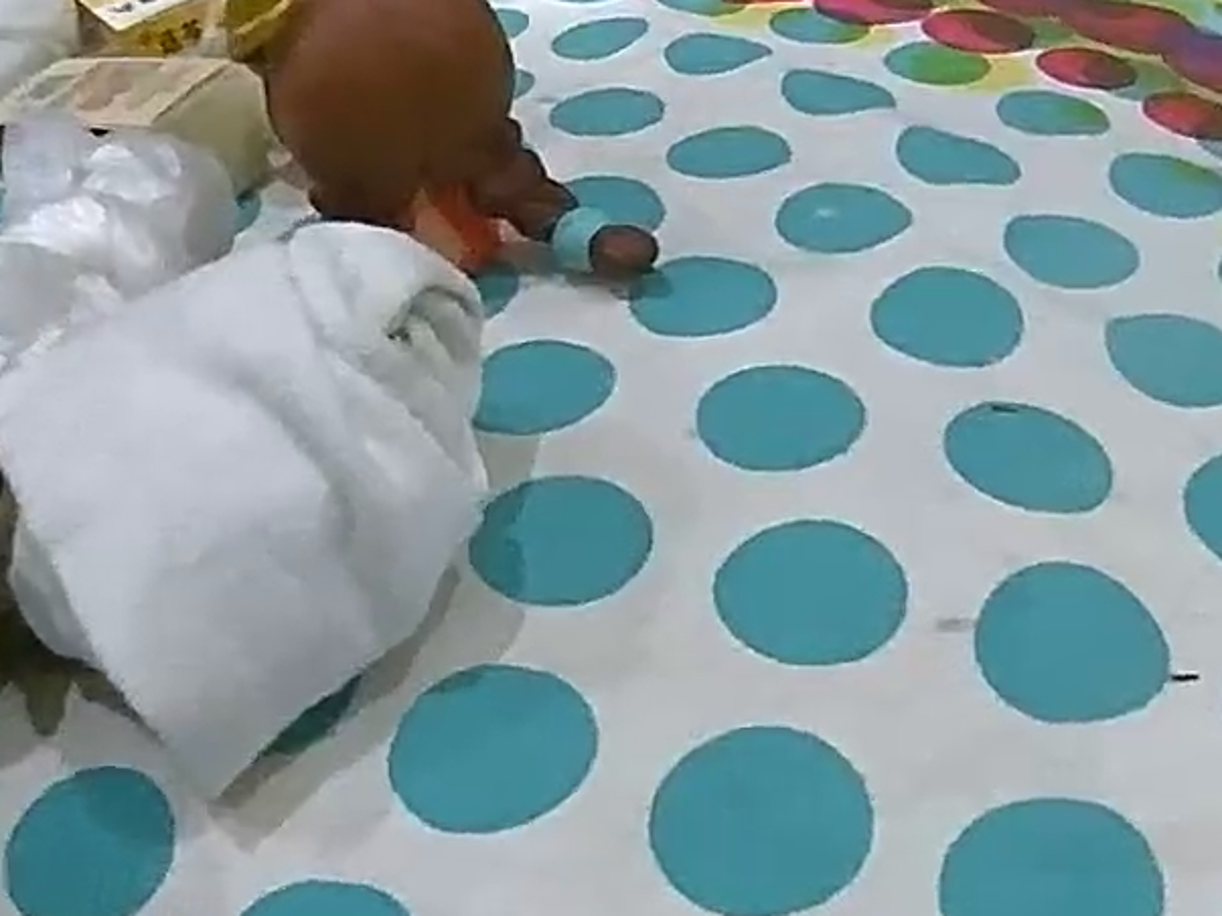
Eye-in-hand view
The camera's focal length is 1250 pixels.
[request] Suppose the image were accidentally flipped left-to-right. On which side of centre would the white cloth seen at (246,475) then be, right or left?
[reply] Right
[request] Of the two sideways gaps around the brown toy, is the gap to the left border the larger one?
[reply] No
[request] Would rotating the camera to the right push the brown toy further from the centre of view?
[reply] Yes
[request] If the camera turned toward the white cloth seen at (246,475) and badly overshot, from which edge of the view would the white cloth seen at (246,475) leave, right or left?
[reply] Right
